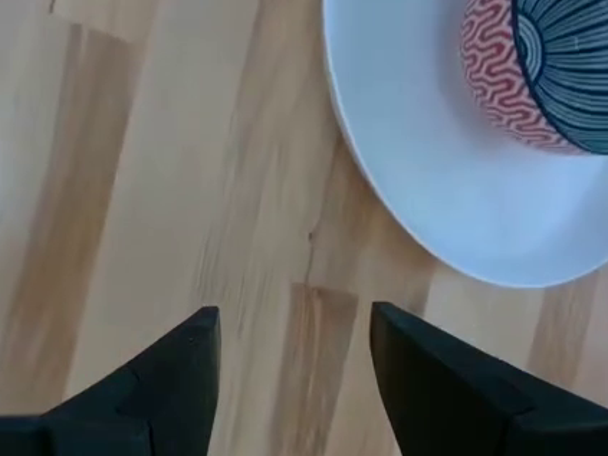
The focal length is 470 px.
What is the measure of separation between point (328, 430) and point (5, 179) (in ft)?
0.625

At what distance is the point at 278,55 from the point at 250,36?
0.015 m

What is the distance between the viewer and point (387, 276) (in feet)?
0.827

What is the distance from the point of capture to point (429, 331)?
0.092m

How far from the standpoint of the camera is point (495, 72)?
22.1 centimetres

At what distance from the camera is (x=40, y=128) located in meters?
0.175

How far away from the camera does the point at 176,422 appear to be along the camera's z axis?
65 millimetres

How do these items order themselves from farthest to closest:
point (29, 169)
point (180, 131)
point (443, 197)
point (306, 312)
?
point (443, 197)
point (306, 312)
point (180, 131)
point (29, 169)

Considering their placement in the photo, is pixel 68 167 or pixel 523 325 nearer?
pixel 68 167

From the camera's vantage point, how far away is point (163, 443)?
59 mm

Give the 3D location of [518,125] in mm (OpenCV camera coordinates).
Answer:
(98, -47, 230)

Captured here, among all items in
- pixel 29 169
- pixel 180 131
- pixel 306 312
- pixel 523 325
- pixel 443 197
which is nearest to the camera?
pixel 29 169

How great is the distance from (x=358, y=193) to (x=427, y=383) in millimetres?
169

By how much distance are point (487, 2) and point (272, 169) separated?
0.402 feet

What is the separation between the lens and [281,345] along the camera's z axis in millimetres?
225

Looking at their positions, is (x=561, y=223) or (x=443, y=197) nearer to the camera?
(x=443, y=197)

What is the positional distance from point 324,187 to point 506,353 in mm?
158

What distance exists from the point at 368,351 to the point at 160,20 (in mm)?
188

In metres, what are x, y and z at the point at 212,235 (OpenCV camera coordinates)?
(-0.042, 0.003, 0.208)

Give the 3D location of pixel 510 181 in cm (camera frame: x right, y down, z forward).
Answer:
(11.9, -2.6, 28.6)

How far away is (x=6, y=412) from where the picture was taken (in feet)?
0.557

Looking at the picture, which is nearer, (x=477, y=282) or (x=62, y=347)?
(x=62, y=347)

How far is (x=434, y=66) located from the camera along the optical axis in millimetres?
260
